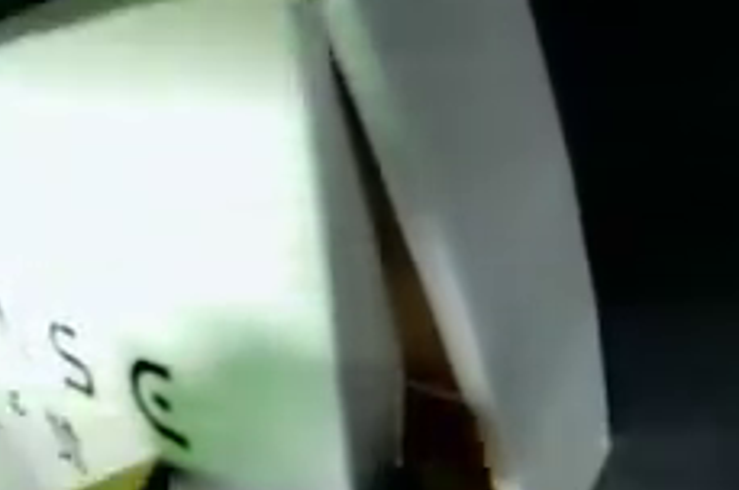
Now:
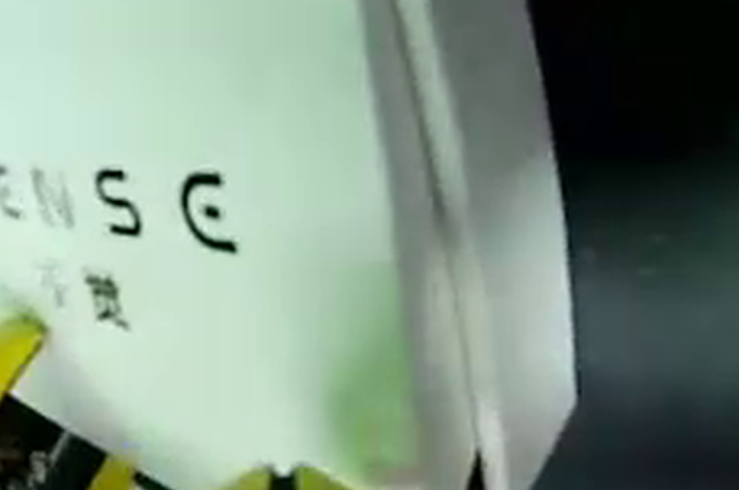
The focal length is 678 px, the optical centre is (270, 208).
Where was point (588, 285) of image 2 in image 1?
[631, 338]
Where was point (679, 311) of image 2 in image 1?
[724, 361]
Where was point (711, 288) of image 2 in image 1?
out of view
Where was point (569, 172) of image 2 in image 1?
[604, 241]
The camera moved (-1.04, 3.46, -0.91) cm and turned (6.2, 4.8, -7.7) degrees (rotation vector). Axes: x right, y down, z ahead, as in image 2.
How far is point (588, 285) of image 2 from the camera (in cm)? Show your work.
In image 1: (631, 338)
Lens distortion: too large to triangulate
Depth ≈ 14.2 cm
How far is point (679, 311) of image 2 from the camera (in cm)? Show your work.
In image 1: (724, 361)
Lens distortion: too large to triangulate
Depth ≈ 13.0 cm
